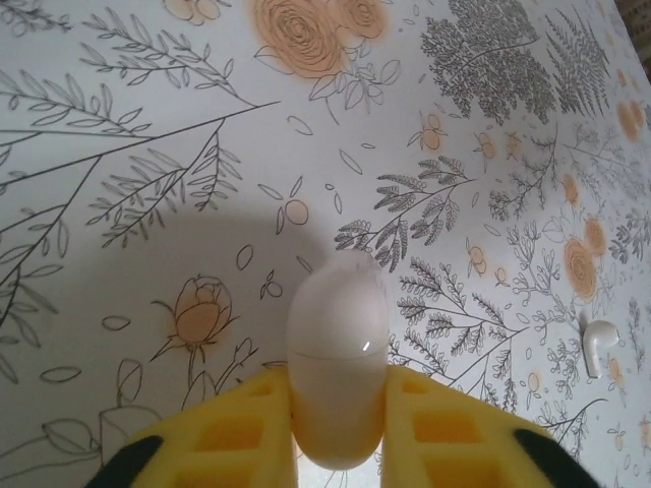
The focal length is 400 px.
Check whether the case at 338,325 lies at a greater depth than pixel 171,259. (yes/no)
no
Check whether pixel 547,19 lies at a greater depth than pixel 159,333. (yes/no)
yes
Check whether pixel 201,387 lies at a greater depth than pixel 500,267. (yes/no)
no
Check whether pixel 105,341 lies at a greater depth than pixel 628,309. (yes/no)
no
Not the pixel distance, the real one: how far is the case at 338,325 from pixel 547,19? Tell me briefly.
Estimated: 35.6 cm.
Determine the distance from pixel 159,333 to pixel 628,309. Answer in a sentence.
They're about 31.1 cm apart.
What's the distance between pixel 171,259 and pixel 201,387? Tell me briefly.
Looks like 3.6 cm.
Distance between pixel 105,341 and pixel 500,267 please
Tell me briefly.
Roughly 17.7 cm in a straight line.
